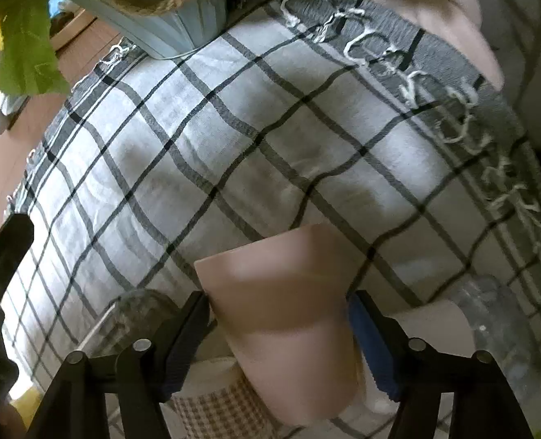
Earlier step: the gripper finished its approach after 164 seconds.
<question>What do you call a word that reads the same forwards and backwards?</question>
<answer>A palindrome</answer>
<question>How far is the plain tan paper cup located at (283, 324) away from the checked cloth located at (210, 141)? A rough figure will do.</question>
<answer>about 149 millimeters</answer>
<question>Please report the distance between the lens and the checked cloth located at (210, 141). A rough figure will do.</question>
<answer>about 191 millimeters</answer>
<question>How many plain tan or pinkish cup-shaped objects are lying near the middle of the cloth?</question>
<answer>Just one</answer>
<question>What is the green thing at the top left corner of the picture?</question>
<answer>It looks like part of a green leaf.</answer>
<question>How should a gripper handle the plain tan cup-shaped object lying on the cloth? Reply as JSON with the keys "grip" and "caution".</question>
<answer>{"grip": "close gently on its sides", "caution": "avoid squeezing hard, as it may crush"}</answer>
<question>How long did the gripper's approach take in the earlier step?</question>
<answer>164 seconds</answer>
